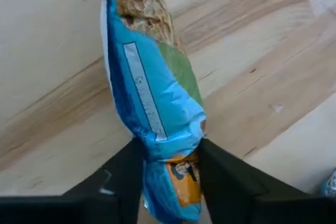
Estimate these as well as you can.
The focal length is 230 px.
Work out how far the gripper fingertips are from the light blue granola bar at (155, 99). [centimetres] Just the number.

4.1

